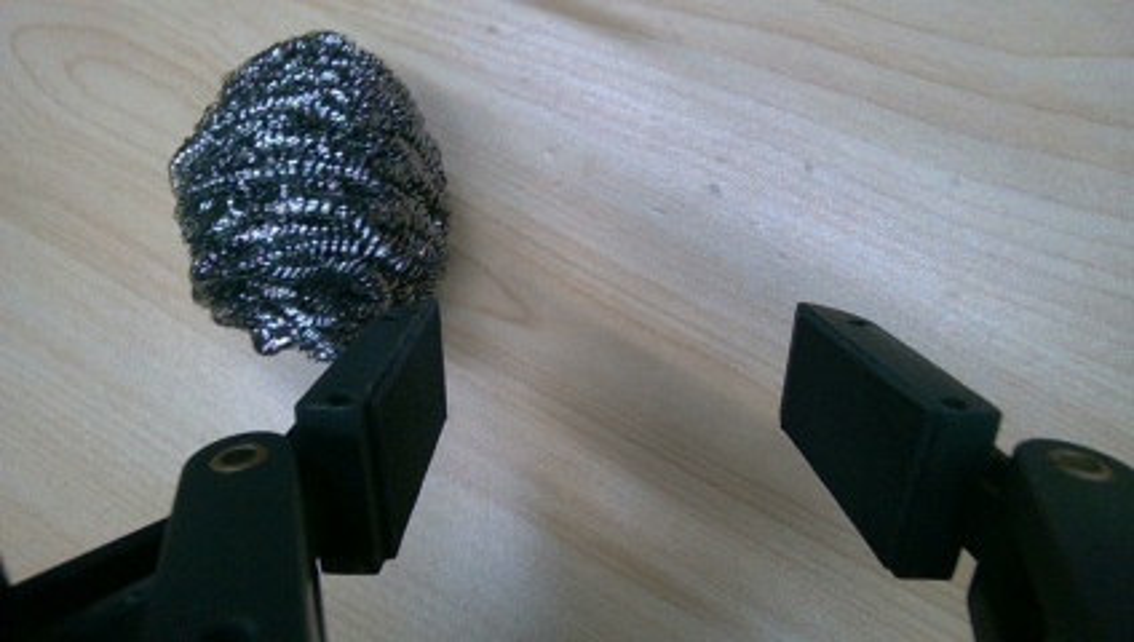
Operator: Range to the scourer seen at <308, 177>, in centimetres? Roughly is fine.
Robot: Maybe 10 centimetres.
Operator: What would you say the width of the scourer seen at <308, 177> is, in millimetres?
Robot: About 52 millimetres, judging by the image.
